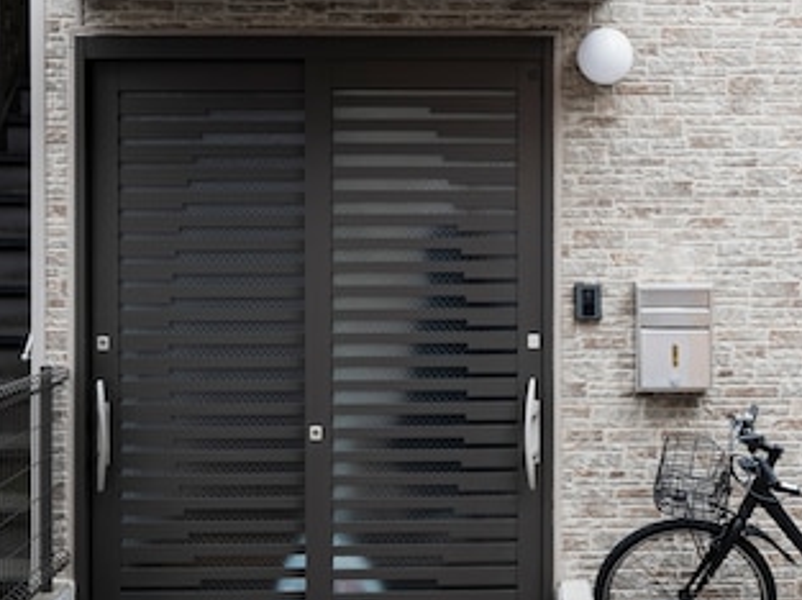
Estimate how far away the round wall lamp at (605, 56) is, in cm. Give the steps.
Endpoints: (605, 25), (605, 87)
Actual size ≈ 29.5 cm
Apparent size = 87 - 25 = 62 px
Focal length ≈ 1170 px
Distance = focal length * actual size / apparent size = 1170 * 29.5 / 62 = 556.7 cm
